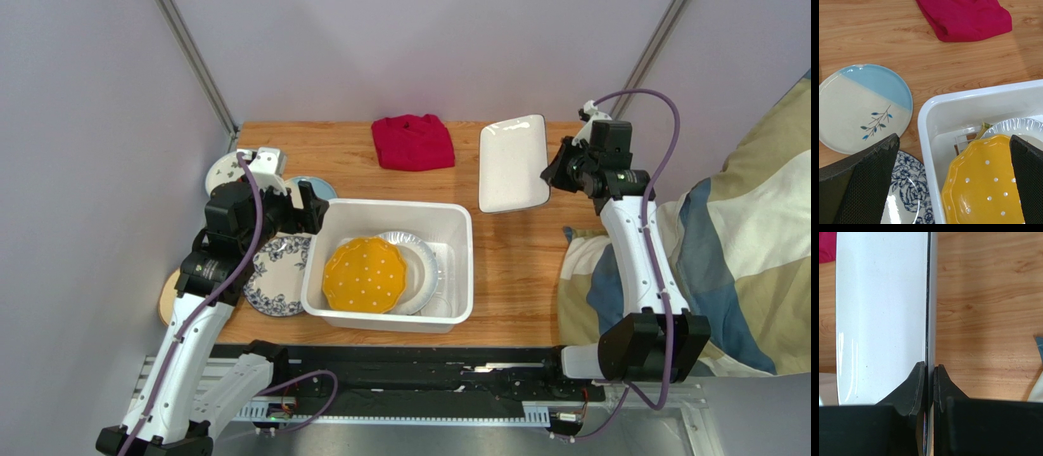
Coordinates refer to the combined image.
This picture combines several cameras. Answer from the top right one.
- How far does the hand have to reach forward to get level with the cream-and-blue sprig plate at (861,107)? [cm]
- 20.7 cm along the approach axis.
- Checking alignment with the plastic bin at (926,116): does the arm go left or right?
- left
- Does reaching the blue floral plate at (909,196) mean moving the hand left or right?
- Left, I think.
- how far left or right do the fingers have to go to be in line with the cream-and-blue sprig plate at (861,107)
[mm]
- Roughly 203 mm left for the cream-and-blue sprig plate at (861,107).
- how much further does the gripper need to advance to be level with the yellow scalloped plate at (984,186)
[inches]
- Approximately 1.7 in.
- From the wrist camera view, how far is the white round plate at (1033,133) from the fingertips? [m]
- About 0.284 m from the white round plate at (1033,133).
